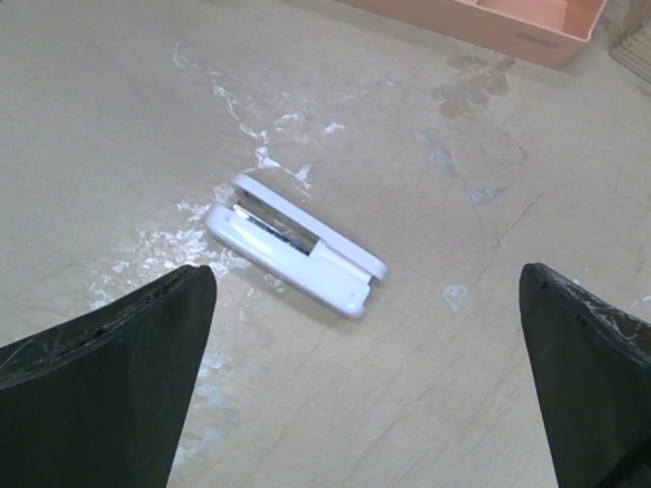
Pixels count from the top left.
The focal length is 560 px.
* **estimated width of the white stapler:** 4 centimeters
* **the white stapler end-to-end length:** 9 centimeters
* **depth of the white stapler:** 31 centimeters
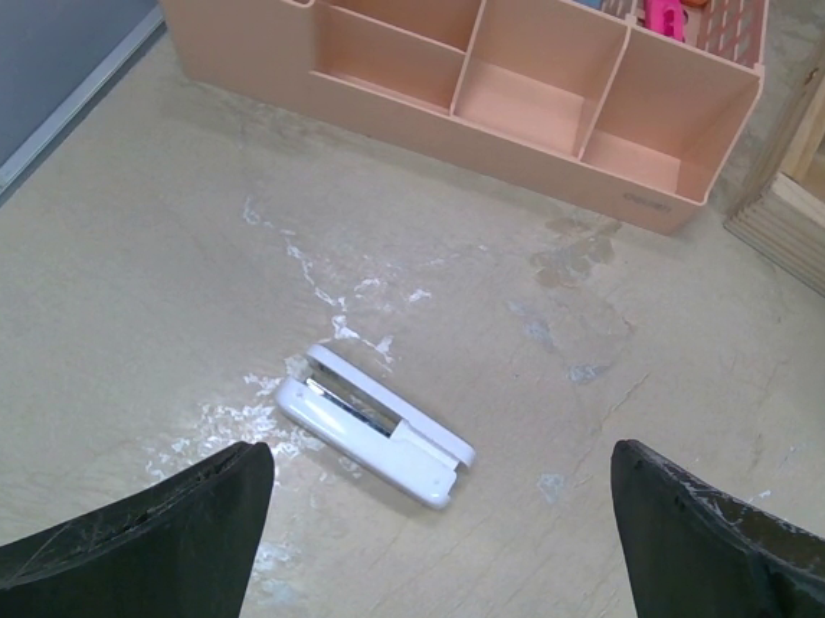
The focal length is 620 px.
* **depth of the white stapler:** 31 centimeters
